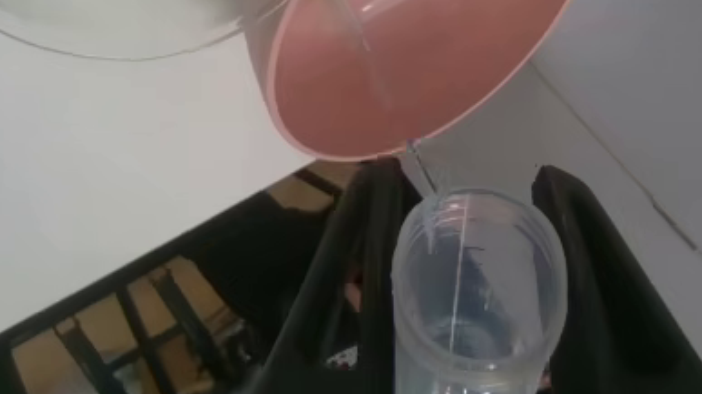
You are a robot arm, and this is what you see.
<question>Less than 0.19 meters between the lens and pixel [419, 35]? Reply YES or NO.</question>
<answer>NO</answer>
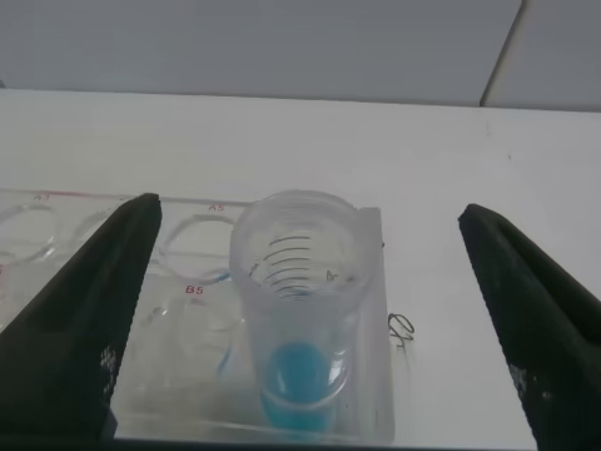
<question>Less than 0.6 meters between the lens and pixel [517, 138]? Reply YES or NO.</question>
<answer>YES</answer>
